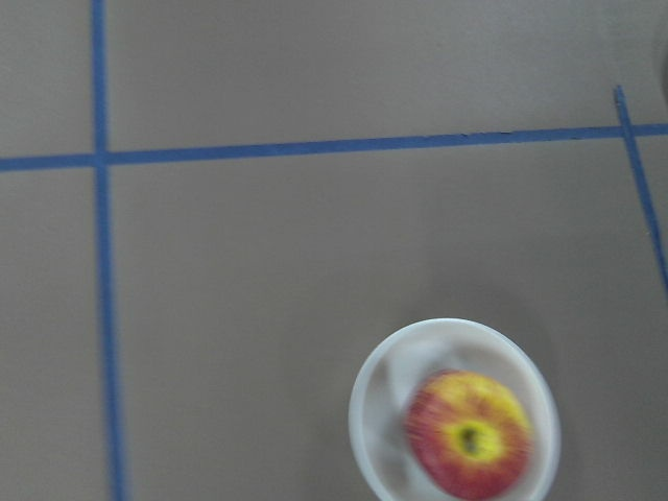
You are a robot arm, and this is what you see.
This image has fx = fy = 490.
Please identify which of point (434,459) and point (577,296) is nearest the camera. point (434,459)
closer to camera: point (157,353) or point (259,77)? point (157,353)
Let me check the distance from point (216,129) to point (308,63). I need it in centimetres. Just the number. 8.9
